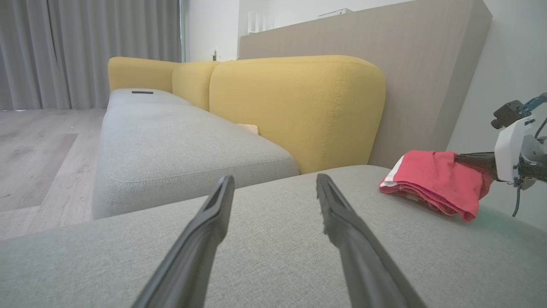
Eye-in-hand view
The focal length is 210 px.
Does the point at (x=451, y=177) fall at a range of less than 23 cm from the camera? Nope
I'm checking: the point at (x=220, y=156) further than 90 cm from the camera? Nope
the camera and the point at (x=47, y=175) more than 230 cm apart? Nope
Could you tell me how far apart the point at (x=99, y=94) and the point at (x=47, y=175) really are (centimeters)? 234.6 cm
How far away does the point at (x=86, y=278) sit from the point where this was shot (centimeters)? 17.5 cm
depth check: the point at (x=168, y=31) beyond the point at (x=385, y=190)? Yep
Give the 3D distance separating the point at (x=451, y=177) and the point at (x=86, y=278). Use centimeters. 51.0 cm
